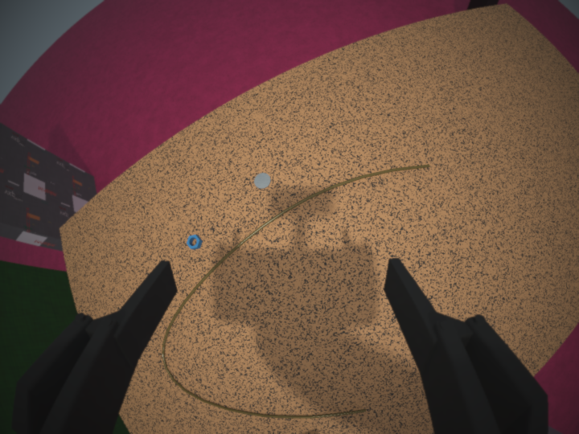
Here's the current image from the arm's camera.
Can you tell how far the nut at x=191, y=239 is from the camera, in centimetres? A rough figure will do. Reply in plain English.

Estimated at 31 centimetres.

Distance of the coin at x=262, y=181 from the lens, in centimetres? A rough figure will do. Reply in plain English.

Approximately 32 centimetres.

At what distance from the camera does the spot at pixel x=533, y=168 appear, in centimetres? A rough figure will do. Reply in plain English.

It's roughly 28 centimetres from the lens.

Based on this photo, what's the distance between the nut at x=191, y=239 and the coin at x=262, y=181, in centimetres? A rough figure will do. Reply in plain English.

I'd say 11 centimetres.

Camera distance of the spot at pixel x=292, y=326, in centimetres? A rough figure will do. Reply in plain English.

The spot at pixel x=292, y=326 sits about 28 centimetres away.

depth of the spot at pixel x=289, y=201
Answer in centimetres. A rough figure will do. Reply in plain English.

31 centimetres.

